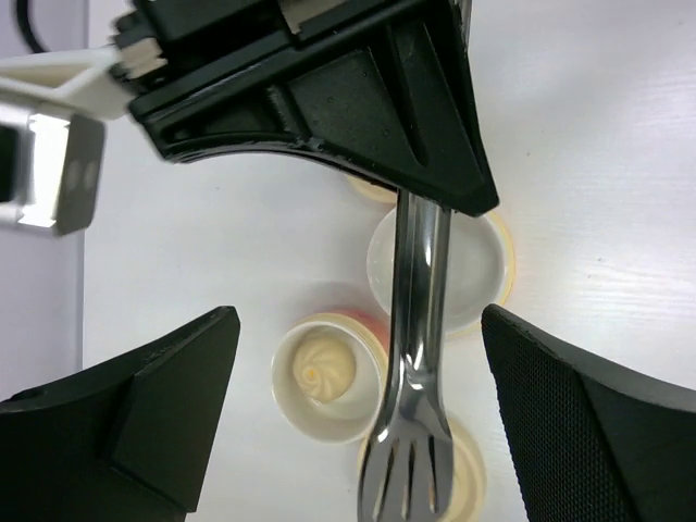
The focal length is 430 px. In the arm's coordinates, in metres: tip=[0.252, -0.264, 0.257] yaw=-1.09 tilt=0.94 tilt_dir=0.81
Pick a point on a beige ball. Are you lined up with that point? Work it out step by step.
Beige ball: at (318, 370)
Where the gripper would land if lowered straight down: (471, 284)
Offset right in the image ≈ -0.125 m
Offset up in the image ≈ -0.075 m
Image right, in the arm's axes = (cos(yaw), sin(yaw)) = (cos(-1.09), sin(-1.09)) = (0.462, -0.887)
Image up, in the arm's axes = (-sin(yaw), cos(yaw)) = (0.887, 0.462)
Move = offset right * image right + offset up * image up = -0.125 * (0.462, -0.887) + (-0.075) * (0.887, 0.462) = (-0.124, 0.076) m
Goal = tip + move = (0.252, -0.264) + (-0.124, 0.076) = (0.128, -0.188) m
Distance to move = sqrt((-0.124)^2 + 0.076^2) = 0.145 m
Lined up (within 0.02 m)? 0.145 >= 0.02, so no
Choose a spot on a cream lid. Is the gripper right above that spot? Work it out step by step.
Cream lid: at (470, 484)
Where the gripper would land if lowered straight down: (471, 284)
Offset right in the image ≈ -0.002 m
Offset up in the image ≈ -0.169 m
Image right, in the arm's axes = (cos(yaw), sin(yaw)) = (cos(-1.09), sin(-1.09)) = (0.462, -0.887)
Image up, in the arm's axes = (-sin(yaw), cos(yaw)) = (0.887, 0.462)
Move = offset right * image right + offset up * image up = -0.002 * (0.462, -0.887) + (-0.169) * (0.887, 0.462) = (-0.151, -0.076) m
Goal = tip + move = (0.252, -0.264) + (-0.151, -0.076) = (0.101, -0.340) m
Distance to move = sqrt((-0.151)^2 + (-0.076)^2) = 0.169 m
Lined up (within 0.02 m)? 0.169 >= 0.02, so no
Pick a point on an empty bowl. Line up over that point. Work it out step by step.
Empty bowl: at (383, 261)
Where the gripper would land if lowered straight down: (471, 284)
Offset right in the image ≈ -0.067 m
Offset up in the image ≈ 0.020 m
Image right, in the arm's axes = (cos(yaw), sin(yaw)) = (cos(-1.09), sin(-1.09)) = (0.462, -0.887)
Image up, in the arm's axes = (-sin(yaw), cos(yaw)) = (0.887, 0.462)
Move = offset right * image right + offset up * image up = -0.067 * (0.462, -0.887) + 0.020 * (0.887, 0.462) = (-0.013, 0.069) m
Goal = tip + move = (0.252, -0.264) + (-0.013, 0.069) = (0.239, -0.195) m
Distance to move = sqrt((-0.013)^2 + 0.069^2) = 0.070 m
Lined up before moving (within 0.02 m)? 0.070 >= 0.02, so no
